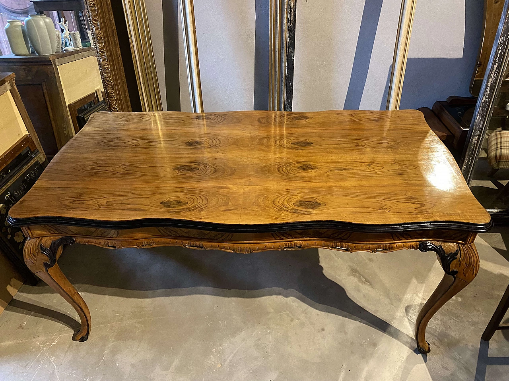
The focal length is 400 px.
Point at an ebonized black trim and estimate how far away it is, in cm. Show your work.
Location: (256, 226)
Edge pixels: (6, 219), (491, 226)
Apparent span = √((491 - 6)² + (226 - 219)²) = 485 px
Real span ≈ 181.4 cm
Distance = focal length · real span / apparent span = 400 · 181.4 / 485 = 149.6 cm
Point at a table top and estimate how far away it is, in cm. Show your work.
Location: (254, 174)
Edge pixels: (44, 174), (461, 174)
Apparent span = 461 - 44 = 417 px
Real span ≈ 182.6 cm
Distance = focal length · real span / apparent span = 400 · 182.6 / 417 = 175.2 cm
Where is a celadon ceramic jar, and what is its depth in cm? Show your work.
Location: (40, 35)
Edge pixels: (30, 14), (49, 54)
Apparent span = √((49 - 30)² + (54 - 14)²) = 44 px
Real span ≈ 26.3 cm
Distance = focal length · real span / apparent span = 400 · 26.3 / 44 = 239.1 cm
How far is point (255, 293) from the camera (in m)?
2.271
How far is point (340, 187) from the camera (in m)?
1.671
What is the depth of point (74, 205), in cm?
161.6
